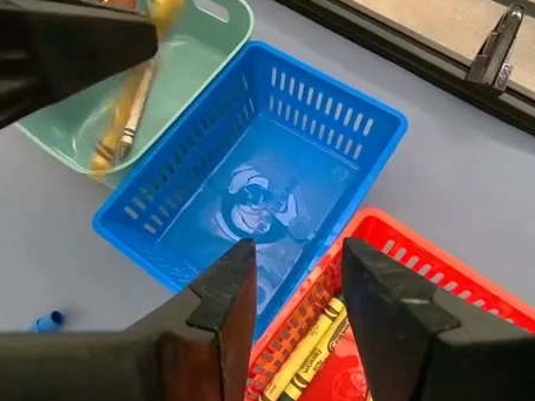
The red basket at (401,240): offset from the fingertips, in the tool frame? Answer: right 5.8 cm; down 3.2 cm; forward 7.4 cm
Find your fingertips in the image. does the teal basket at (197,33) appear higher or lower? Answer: higher
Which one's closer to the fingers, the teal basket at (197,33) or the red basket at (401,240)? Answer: red basket
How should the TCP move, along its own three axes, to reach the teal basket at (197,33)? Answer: left 6.3 cm; up 7.0 cm; forward 23.4 cm
